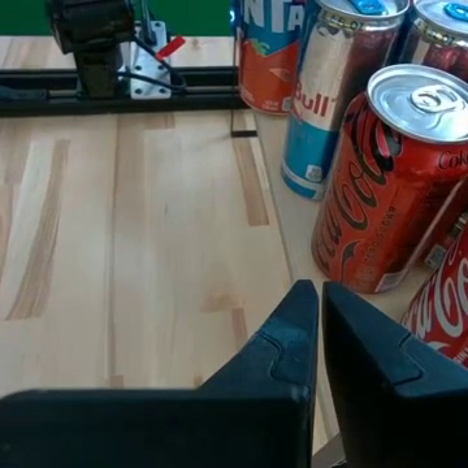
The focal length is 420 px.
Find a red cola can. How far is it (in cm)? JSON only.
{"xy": [410, 147], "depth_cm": 17.1}
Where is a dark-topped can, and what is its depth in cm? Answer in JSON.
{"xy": [455, 33], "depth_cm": 20.4}
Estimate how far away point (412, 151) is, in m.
0.171
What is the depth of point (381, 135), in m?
0.175
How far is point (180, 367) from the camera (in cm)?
36.4
